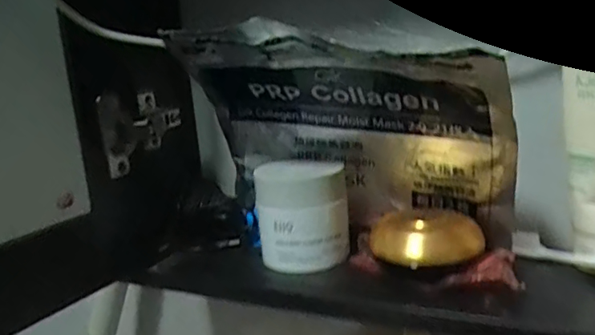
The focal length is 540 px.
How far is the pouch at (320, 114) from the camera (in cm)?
40.4
